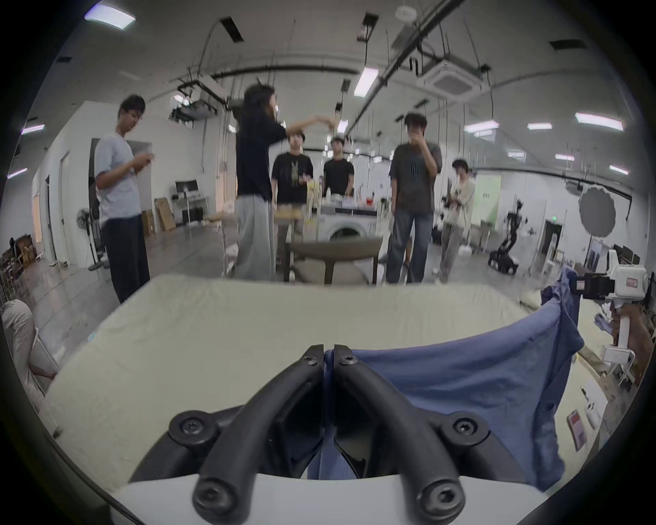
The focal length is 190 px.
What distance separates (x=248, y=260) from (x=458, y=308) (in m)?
1.216

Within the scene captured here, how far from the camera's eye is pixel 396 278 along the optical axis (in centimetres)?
203.3

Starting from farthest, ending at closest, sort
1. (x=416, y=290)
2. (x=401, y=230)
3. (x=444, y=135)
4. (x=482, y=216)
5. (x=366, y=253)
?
(x=444, y=135)
(x=482, y=216)
(x=401, y=230)
(x=366, y=253)
(x=416, y=290)

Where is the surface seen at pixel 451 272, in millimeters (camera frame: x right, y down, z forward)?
(2021, 164, 2785)

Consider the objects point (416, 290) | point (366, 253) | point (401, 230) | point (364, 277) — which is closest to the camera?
point (416, 290)

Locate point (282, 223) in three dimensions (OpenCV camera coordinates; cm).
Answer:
(-44.9, -37.9, 180.8)

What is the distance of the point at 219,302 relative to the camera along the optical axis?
67.8 centimetres

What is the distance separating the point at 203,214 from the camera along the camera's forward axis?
520.7cm

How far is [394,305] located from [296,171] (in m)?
1.936

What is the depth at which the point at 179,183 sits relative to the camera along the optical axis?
4113 millimetres

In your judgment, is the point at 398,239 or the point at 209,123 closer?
the point at 398,239

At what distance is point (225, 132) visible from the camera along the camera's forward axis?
4.929 meters

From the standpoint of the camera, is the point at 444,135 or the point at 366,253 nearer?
the point at 366,253

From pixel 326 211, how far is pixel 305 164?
78.9cm

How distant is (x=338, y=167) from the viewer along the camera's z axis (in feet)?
8.158

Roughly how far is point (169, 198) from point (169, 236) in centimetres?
144.8

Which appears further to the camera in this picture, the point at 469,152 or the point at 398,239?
the point at 469,152

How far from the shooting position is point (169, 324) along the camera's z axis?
498mm

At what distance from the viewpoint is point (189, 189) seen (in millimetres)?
4459

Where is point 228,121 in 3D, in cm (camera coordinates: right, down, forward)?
(-337.8, -477.3, 480.7)

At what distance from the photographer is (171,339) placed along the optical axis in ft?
1.460

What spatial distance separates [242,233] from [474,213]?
5.956 m

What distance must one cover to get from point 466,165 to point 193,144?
7119mm
